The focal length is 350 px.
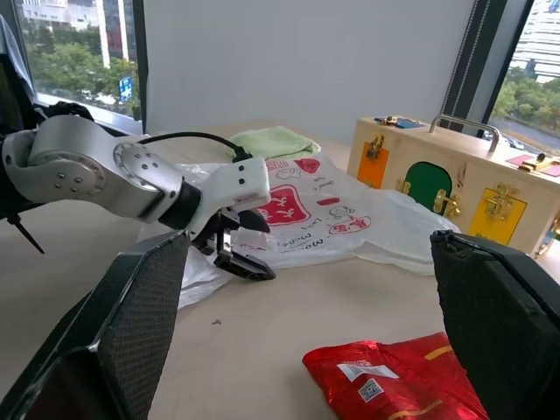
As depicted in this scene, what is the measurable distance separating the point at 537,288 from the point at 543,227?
0.40 meters

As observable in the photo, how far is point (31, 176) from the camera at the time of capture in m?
0.25

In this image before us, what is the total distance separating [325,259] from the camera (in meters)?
0.38

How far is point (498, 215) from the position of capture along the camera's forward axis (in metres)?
0.40

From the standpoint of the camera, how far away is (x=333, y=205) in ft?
1.55

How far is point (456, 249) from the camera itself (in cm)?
8.7

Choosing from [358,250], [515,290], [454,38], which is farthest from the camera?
[454,38]

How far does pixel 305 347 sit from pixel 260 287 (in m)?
0.08

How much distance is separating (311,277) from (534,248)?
0.26m

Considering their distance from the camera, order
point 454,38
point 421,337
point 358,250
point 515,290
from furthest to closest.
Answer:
point 454,38, point 358,250, point 421,337, point 515,290

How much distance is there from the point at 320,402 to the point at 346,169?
1.514ft

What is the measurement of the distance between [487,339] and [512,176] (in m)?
0.39

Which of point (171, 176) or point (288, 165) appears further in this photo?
point (288, 165)

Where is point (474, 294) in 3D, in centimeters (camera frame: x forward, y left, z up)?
(7.7, -4.4, -1.8)

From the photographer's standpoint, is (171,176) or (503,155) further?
(503,155)

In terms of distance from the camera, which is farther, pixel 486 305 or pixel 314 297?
pixel 314 297

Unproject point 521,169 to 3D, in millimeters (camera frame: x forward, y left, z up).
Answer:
(385, -275, 47)

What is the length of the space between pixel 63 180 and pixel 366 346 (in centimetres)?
25.8

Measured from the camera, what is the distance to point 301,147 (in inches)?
25.75

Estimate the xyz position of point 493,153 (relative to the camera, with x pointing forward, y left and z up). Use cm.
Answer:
(42.6, -27.0, 7.2)

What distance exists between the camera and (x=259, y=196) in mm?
310

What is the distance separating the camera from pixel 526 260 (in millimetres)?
71

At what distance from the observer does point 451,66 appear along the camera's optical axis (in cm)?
77.2
